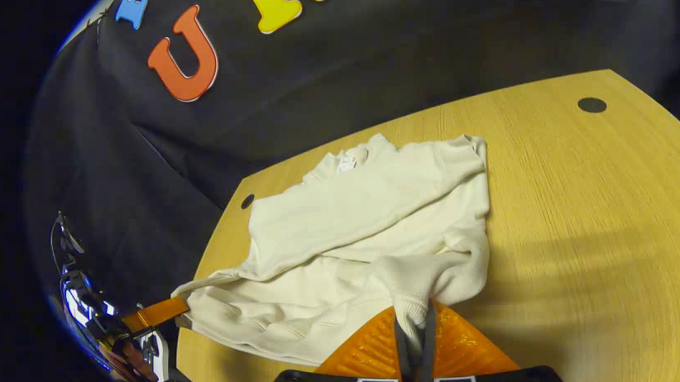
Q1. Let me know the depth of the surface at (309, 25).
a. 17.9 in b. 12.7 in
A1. a. 17.9 in

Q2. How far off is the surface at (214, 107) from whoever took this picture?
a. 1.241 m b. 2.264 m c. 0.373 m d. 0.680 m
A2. d. 0.680 m

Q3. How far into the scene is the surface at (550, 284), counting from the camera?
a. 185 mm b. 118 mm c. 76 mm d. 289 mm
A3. a. 185 mm

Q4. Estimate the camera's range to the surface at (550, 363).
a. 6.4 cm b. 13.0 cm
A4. b. 13.0 cm

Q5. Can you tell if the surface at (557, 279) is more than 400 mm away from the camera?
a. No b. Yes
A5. a. No

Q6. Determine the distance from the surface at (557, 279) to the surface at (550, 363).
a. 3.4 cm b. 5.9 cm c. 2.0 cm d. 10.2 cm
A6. d. 10.2 cm

